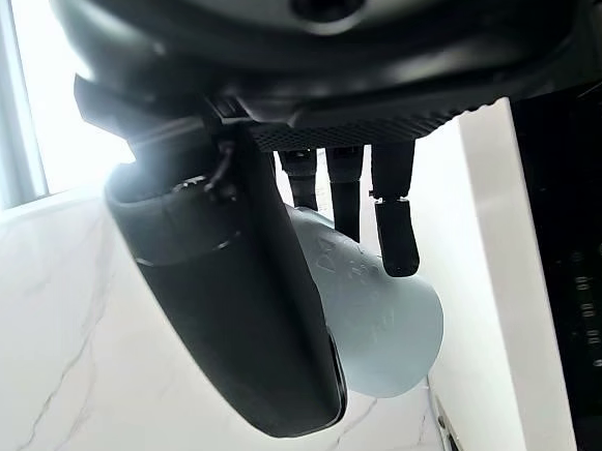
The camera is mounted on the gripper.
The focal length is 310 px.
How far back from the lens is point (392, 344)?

The depth is 136 millimeters.

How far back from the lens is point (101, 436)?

The depth is 637 millimeters.

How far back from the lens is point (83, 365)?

The depth is 653 millimeters.

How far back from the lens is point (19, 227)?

The depth is 699 millimeters.

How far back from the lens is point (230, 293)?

The depth is 65 millimeters.

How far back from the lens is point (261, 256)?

The depth is 64 millimeters.

